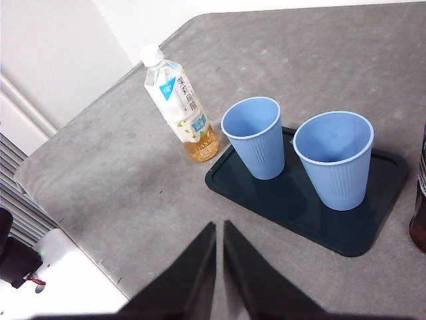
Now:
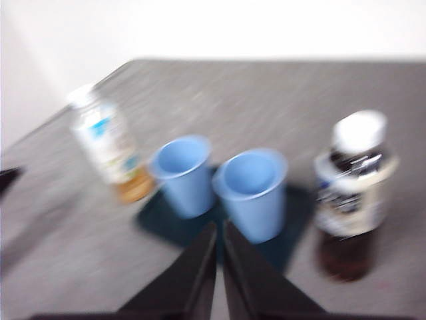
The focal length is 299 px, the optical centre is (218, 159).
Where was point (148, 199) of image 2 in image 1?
[218, 160]
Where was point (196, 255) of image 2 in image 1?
on the gripper
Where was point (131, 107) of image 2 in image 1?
[197, 65]
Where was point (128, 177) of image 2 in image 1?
[197, 137]
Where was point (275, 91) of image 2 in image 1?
[358, 41]
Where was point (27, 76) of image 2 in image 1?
[98, 37]
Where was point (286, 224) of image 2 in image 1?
[369, 192]
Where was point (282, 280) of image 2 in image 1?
on the gripper
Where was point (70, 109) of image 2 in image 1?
[140, 68]
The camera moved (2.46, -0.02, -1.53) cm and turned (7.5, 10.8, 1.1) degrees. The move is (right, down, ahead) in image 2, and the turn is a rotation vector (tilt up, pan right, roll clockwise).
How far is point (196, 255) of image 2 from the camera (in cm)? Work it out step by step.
Match in image 1: it moves with the camera, so can't triangulate
Depth ≈ 9.2 cm
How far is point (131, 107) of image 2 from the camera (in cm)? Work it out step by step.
Match in image 1: (197, 65)
Lens distortion: small
Without the rotation = (197, 65) rotated by (-7.5, -10.8, -1.1) degrees = (139, 105)
Shift in x = 139 − 131 = 8 px, too small to triangulate
Depth ≈ 79.9 cm
